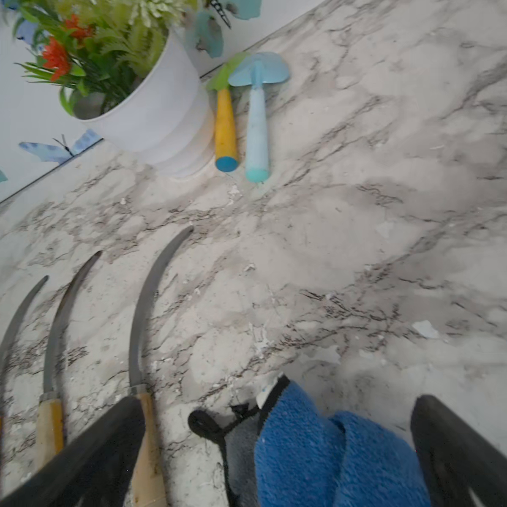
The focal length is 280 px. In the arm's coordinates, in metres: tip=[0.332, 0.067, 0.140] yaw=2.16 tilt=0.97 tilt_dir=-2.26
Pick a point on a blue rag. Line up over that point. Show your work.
Blue rag: at (336, 462)
Going straight down, the gripper lands at: (348, 407)
Gap right in the image ≈ -0.001 m
Gap up in the image ≈ -0.022 m
Image right, in the arm's axes = (cos(yaw), sin(yaw)) = (cos(2.16), sin(2.16)) = (-0.556, 0.831)
Image up, in the arm's axes = (-sin(yaw), cos(yaw)) = (-0.831, -0.556)
Move = gap right · image right + gap up · image up = -0.001 · (-0.556, 0.831) + (-0.022) · (-0.831, -0.556) = (0.019, 0.011) m
Target = tip + move = (0.332, 0.067) + (0.019, 0.011) = (0.351, 0.078) m
Length of the move = √(0.019² + 0.011²) = 0.022 m
Already lined up (within 0.02 m)? 0.022 ≥ 0.02, so no
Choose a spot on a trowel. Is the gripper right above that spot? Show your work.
Trowel: at (218, 85)
Going straight down, the gripper lands at: (348, 407)
Gap right in the image ≈ -0.120 m
Gap up in the image ≈ 0.337 m
Image right, in the arm's axes = (cos(yaw), sin(yaw)) = (cos(2.16), sin(2.16)) = (-0.556, 0.831)
Image up, in the arm's axes = (-sin(yaw), cos(yaw)) = (-0.831, -0.556)
Move = gap right · image right + gap up · image up = -0.120 · (-0.556, 0.831) + 0.337 · (-0.831, -0.556) = (-0.213, -0.287) m
Target = tip + move = (0.332, 0.067) + (-0.213, -0.287) = (0.119, -0.220) m
Length of the move = √((-0.213)² + (-0.287)²) = 0.357 m
Lined up (within 0.02 m)? 0.357 ≥ 0.02, so no
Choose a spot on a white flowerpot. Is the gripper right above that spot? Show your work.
White flowerpot: at (159, 125)
Going straight down, the gripper lands at: (348, 407)
Gap right in the image ≈ -0.140 m
Gap up in the image ≈ 0.225 m
Image right, in the arm's axes = (cos(yaw), sin(yaw)) = (cos(2.16), sin(2.16)) = (-0.556, 0.831)
Image up, in the arm's axes = (-sin(yaw), cos(yaw)) = (-0.831, -0.556)
Move = gap right · image right + gap up · image up = -0.140 · (-0.556, 0.831) + 0.225 · (-0.831, -0.556) = (-0.109, -0.241) m
Target = tip + move = (0.332, 0.067) + (-0.109, -0.241) = (0.223, -0.174) m
Length of the move = √((-0.109)² + (-0.241)²) = 0.265 m
Lined up (within 0.02 m)? 0.265 ≥ 0.02, so no
